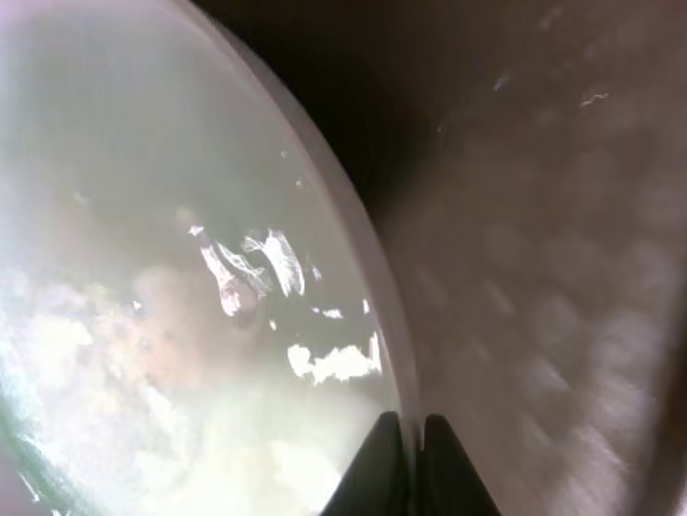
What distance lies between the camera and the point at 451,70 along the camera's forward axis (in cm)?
13.3

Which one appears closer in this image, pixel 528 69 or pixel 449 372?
pixel 528 69

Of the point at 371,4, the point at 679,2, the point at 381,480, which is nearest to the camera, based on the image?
the point at 381,480

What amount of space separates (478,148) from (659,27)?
0.05 m

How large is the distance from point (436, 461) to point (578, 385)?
0.272 ft

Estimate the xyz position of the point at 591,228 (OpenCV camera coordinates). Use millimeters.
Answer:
(63, -7, 130)

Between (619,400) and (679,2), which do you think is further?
(619,400)

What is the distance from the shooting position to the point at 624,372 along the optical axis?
13.4cm

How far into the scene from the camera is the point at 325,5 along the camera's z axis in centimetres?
14.0

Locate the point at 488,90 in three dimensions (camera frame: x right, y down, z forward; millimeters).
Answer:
(37, -42, 131)

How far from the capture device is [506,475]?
0.15m

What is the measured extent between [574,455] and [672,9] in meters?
0.12

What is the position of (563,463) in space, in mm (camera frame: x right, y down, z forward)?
(61, 57, 145)

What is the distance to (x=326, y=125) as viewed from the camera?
147 millimetres

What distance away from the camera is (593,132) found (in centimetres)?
12.5

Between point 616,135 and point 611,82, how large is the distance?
13 millimetres

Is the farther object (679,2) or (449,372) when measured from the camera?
(449,372)

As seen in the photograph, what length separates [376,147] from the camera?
143mm

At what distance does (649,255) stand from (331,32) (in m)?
0.10

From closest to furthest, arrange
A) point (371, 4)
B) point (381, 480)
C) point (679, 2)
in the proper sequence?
point (381, 480), point (679, 2), point (371, 4)

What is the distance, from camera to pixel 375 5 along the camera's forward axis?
0.14m

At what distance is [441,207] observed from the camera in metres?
0.14
